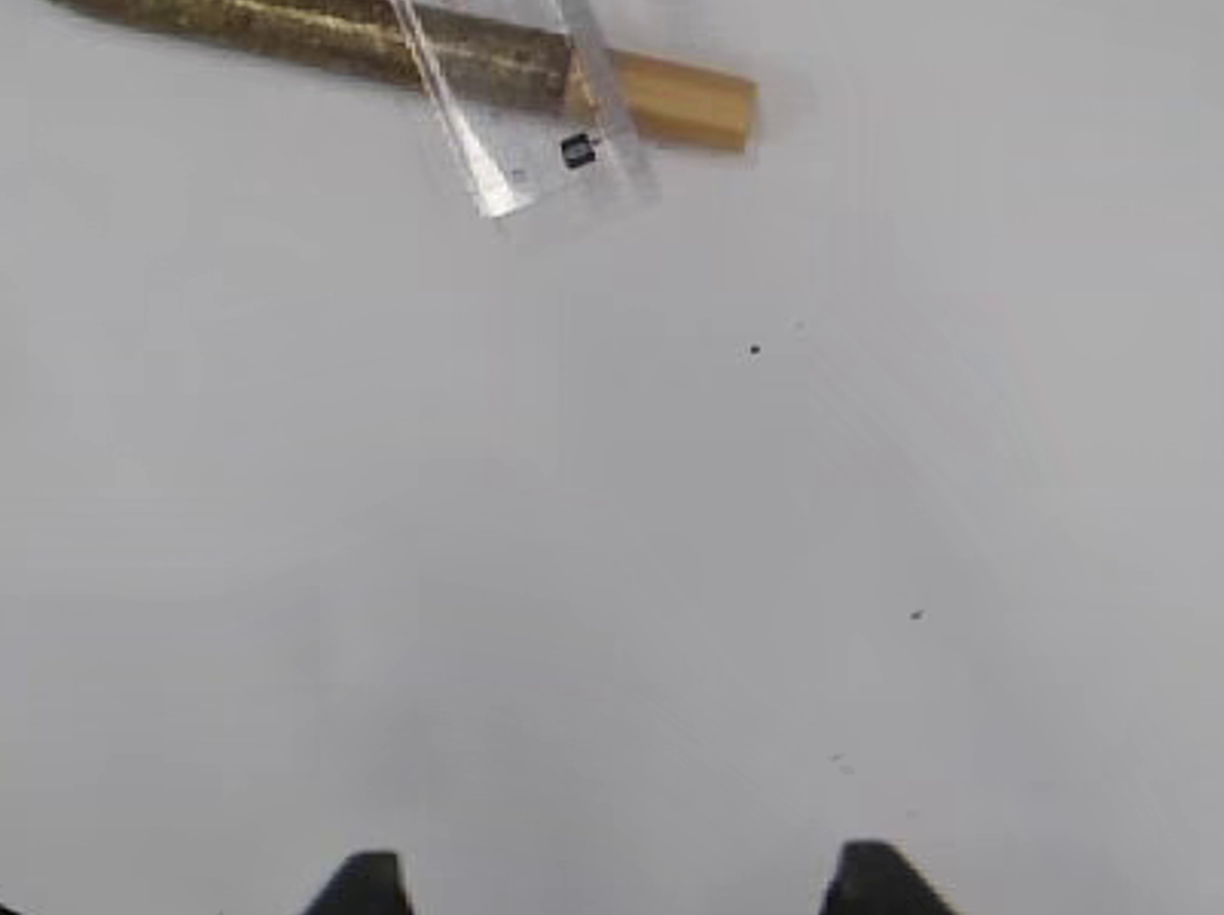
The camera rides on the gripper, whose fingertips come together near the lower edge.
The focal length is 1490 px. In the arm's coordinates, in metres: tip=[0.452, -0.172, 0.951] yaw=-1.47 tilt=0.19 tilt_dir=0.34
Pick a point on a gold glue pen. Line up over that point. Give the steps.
Gold glue pen: at (343, 32)
Where the gripper would land: (628, 502)
Gap right in the picture ≈ -0.049 m
Gap up in the picture ≈ 0.082 m
Picture right, in the arm's axes = (cos(yaw), sin(yaw)) = (cos(-1.47), sin(-1.47)) = (0.101, -0.995)
Picture up, in the arm's axes = (-sin(yaw), cos(yaw)) = (0.995, 0.101)
Move = gap right * picture right + gap up * picture up = -0.049 * (0.101, -0.995) + 0.082 * (0.995, 0.101) = (0.077, 0.057) m
Target = tip + move = (0.452, -0.172) + (0.077, 0.057) = (0.529, -0.115) m
Length of the move = sqrt(0.077^2 + 0.057^2) = 0.096 m
Already lined up (within 0.02 m)? 0.096 >= 0.02, so no
